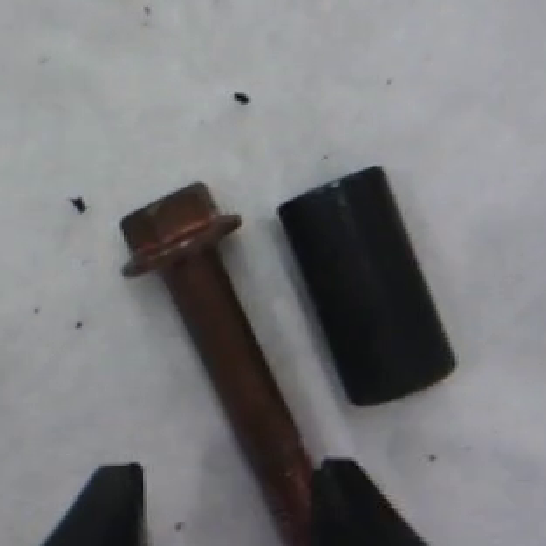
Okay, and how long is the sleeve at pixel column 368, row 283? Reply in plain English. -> That's around 1.4 inches.
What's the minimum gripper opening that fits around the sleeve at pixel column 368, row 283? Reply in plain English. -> That'd be about 0.7 inches.
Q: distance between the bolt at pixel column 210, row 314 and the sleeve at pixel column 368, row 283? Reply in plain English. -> Straight line: 1.0 inches.
